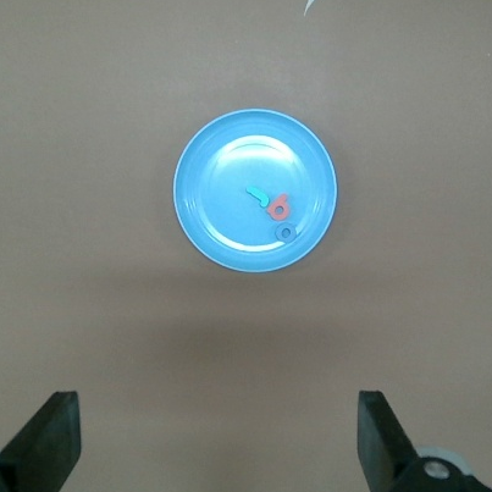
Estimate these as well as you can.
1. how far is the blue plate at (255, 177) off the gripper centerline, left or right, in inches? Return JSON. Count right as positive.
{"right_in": 0.6}
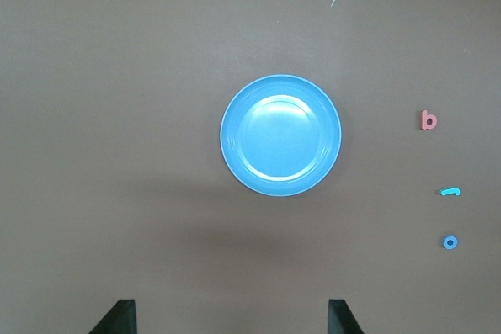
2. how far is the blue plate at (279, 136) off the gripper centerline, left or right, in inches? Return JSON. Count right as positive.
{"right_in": 2.1}
